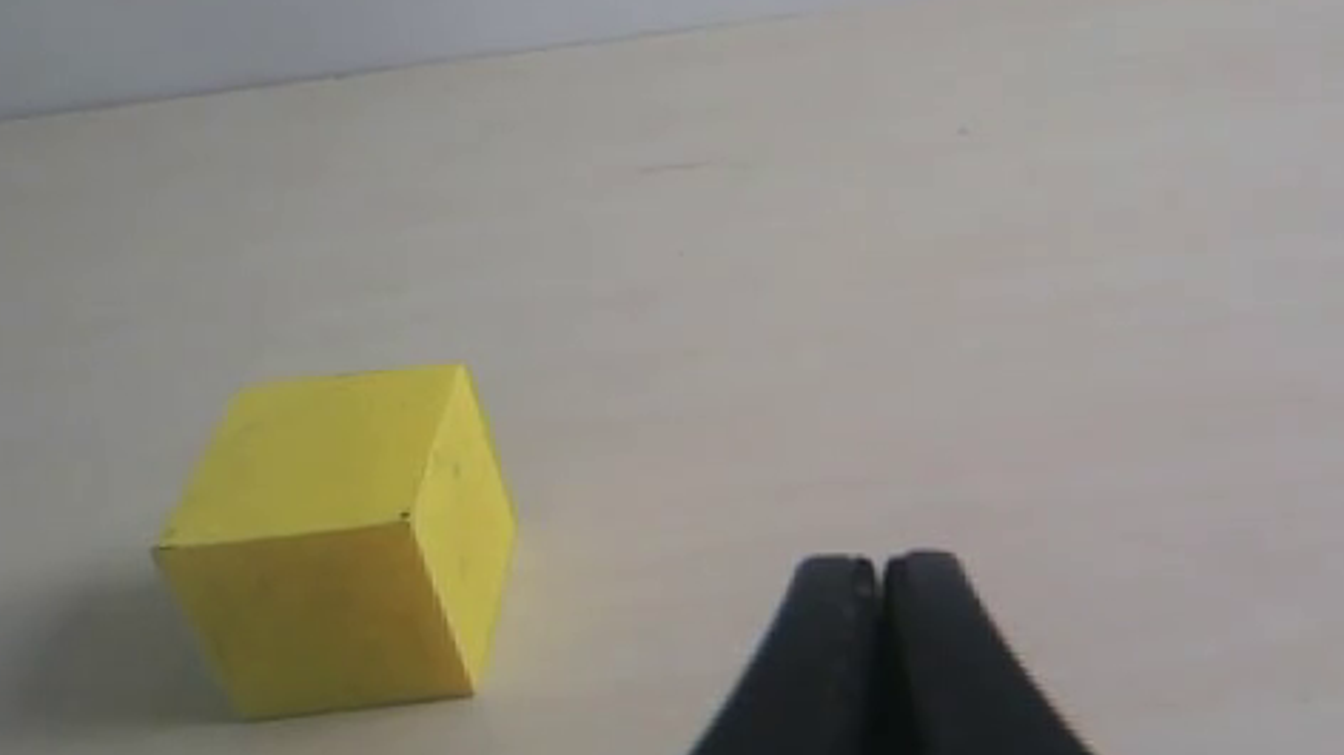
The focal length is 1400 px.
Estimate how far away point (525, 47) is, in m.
0.661
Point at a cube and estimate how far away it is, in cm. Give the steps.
Location: (340, 539)
Opposite edges: (154, 559), (517, 526)
Size in the image = √((517 − 154)² + (559 − 526)²) = 364 px
True size ≈ 8.6 cm
Distance from the camera = focal length × true size / size in the image = 1400 × 8.6 / 364 = 33.1 cm
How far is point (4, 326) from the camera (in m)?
0.505
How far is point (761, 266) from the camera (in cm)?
47.8
